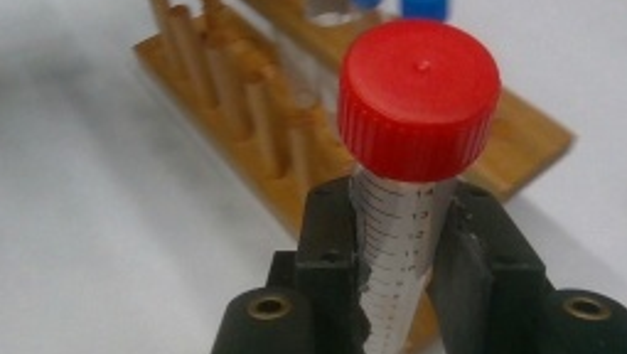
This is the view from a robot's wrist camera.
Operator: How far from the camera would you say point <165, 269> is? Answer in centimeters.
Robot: roughly 24.4 cm
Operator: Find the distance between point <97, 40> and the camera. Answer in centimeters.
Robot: roughly 35.8 cm
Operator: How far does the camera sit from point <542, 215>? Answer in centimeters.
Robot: roughly 24.8 cm
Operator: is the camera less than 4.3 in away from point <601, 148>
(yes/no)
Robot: no
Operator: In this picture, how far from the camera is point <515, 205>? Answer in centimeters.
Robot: roughly 25.2 cm
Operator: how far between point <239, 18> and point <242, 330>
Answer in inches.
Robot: roughly 11.7 in
